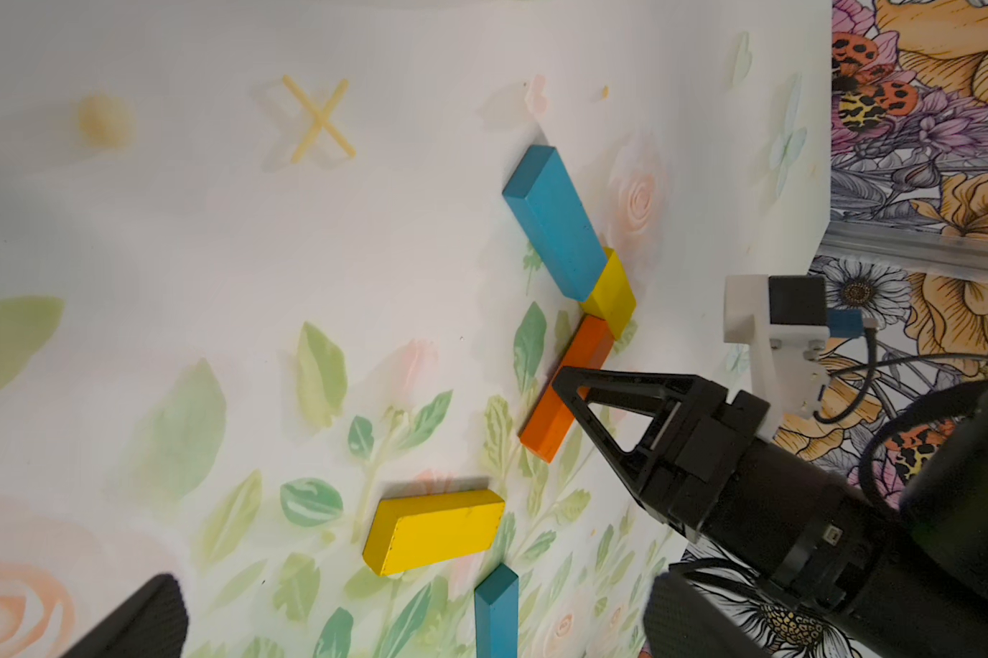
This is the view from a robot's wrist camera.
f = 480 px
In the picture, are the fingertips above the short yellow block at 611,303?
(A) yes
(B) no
(B)
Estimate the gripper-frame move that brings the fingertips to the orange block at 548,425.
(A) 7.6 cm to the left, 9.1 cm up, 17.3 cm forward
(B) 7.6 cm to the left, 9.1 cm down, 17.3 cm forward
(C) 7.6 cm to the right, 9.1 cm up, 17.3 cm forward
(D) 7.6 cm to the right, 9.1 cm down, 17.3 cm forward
(D)
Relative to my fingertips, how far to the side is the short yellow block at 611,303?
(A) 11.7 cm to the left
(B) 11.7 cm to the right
(B)
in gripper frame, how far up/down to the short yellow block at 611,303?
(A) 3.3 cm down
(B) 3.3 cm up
(A)
